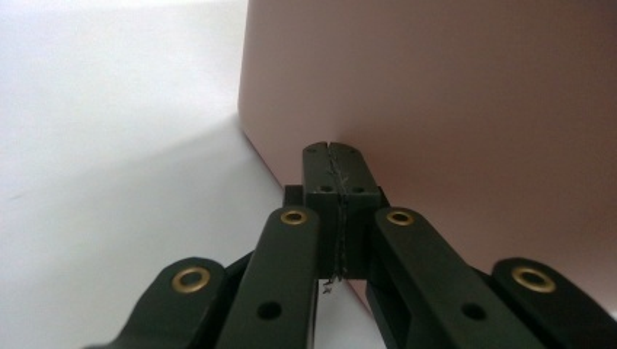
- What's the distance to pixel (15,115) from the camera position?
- 5.5 in or so.
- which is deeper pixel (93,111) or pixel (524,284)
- It would be pixel (93,111).
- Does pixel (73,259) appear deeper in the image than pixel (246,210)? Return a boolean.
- false
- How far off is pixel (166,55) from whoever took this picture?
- 7.2 in from the camera.
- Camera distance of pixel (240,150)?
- It's 6.3 in away.
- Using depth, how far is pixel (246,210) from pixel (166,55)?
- Around 4.3 in, point to point.
